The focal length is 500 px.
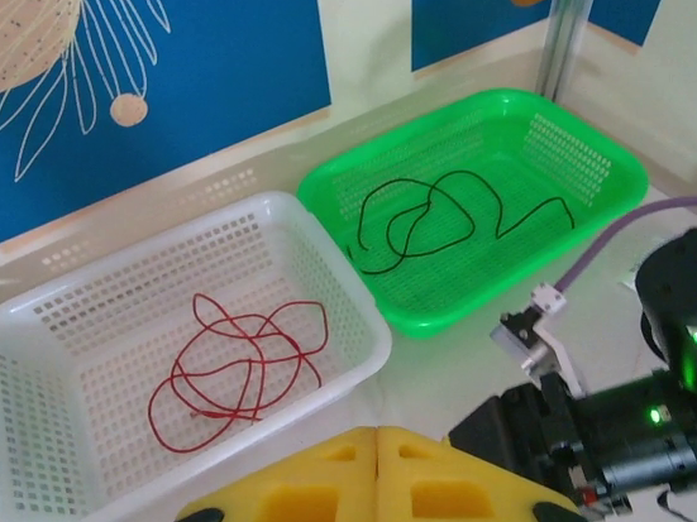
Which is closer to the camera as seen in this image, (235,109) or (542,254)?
(542,254)

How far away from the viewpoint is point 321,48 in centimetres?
58.1

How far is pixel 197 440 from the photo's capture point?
50.6 cm

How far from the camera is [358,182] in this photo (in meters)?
0.646

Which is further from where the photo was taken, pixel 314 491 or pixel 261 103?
pixel 261 103

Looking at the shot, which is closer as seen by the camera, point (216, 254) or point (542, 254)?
point (542, 254)

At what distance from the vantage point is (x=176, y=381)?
54.9cm

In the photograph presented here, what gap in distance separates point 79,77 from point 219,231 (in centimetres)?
20.0

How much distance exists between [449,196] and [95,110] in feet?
1.432

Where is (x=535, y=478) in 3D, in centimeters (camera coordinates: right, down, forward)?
(9.8, 11.4, 25.4)

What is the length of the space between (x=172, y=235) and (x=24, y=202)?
0.148m

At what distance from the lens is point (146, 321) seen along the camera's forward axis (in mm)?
590

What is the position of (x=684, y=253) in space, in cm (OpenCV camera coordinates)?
(15.8, -0.4, 22.5)

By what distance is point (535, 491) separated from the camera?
6.6 cm

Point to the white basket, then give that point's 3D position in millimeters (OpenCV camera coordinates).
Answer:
(338, 276), at (-10, 15, 502)

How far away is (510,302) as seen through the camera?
0.579 meters

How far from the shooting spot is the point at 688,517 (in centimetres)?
42.3

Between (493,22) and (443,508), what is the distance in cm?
74.5
